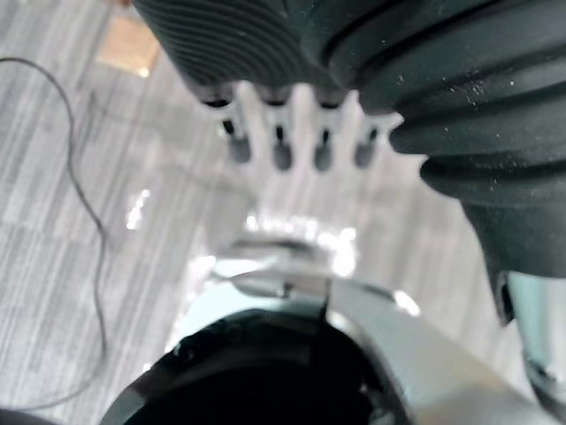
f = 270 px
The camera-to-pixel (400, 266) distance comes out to 24.5 inches.
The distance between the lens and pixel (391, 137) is 2.6 inches.
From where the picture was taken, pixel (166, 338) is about 24.6 inches away.
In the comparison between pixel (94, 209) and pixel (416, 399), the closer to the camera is pixel (416, 399).
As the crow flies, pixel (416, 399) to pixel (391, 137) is 4.0 inches.
